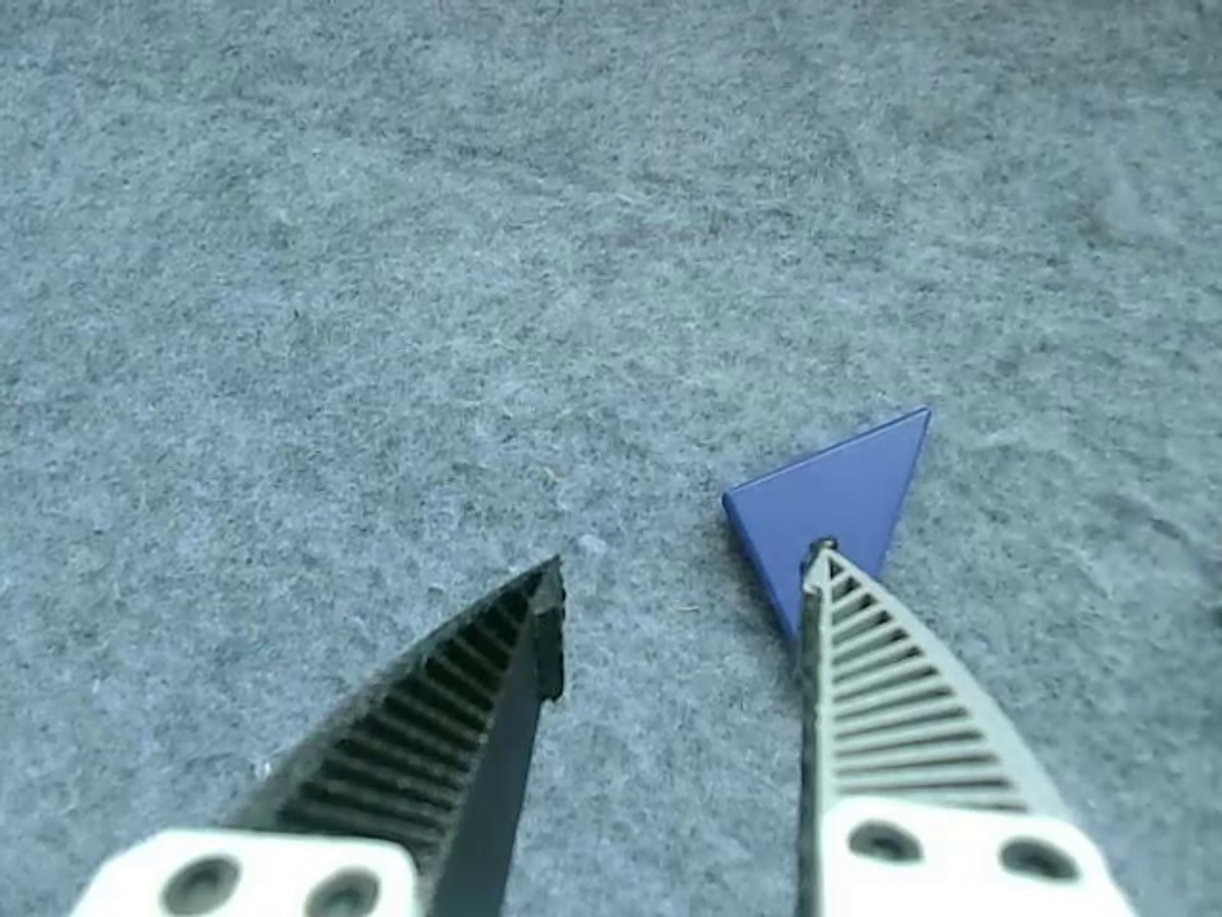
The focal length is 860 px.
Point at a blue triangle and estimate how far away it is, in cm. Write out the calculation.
Location: (842, 491)
Opposite edges: (823, 451), (877, 578)
Apparent span = √((877 − 823)² + (578 − 451)²) = 138 px
Actual span ≈ 2.7 cm
Depth = focal length × actual span / apparent span = 860 × 2.7 / 138 = 16.8 cm
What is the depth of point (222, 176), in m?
0.23
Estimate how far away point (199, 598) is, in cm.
18.9
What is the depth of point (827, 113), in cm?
21.4
